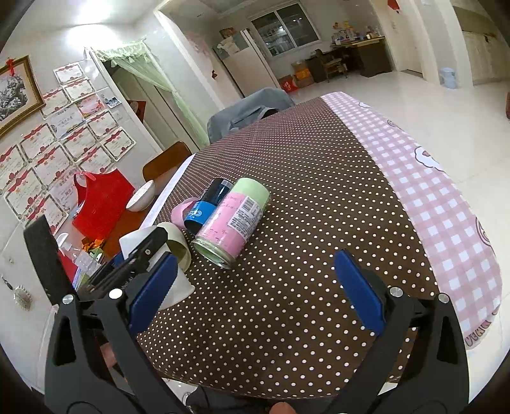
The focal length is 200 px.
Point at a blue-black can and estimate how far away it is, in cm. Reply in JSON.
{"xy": [204, 207], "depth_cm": 32.2}
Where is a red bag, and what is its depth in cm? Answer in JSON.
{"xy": [105, 197], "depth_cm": 82.8}
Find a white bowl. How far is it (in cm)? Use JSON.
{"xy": [144, 196], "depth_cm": 68.3}
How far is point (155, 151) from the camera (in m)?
1.57
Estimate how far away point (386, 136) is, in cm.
30.9
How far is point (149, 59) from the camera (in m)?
1.67
